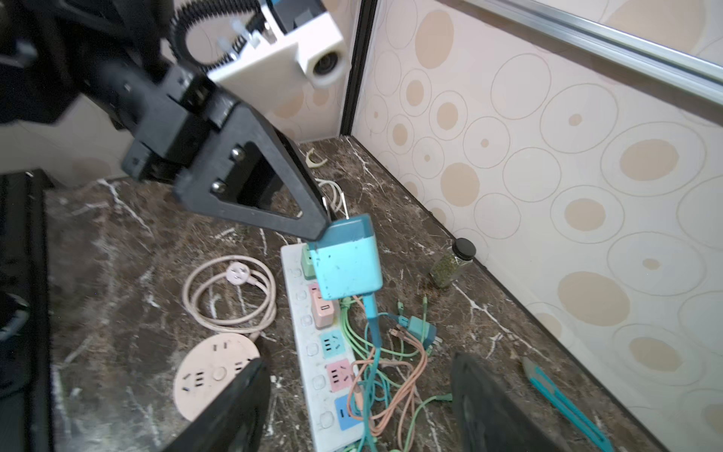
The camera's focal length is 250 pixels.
Measured from the camera, the spot at pixel 436,99 is 617 mm away.
The z-distance from the camera to the spot at pixel 198,156 is 147 mm.
The spot at pixel 426,292 has a depth from the camera of 523 mm.
From the viewpoint of this photo, the spot at pixel 312,433 is 323 mm away.
In this image, the depth of the spot at pixel 604,38 is roughly 359 mm.
The spot at pixel 537,160 is at a depth of 493 mm.
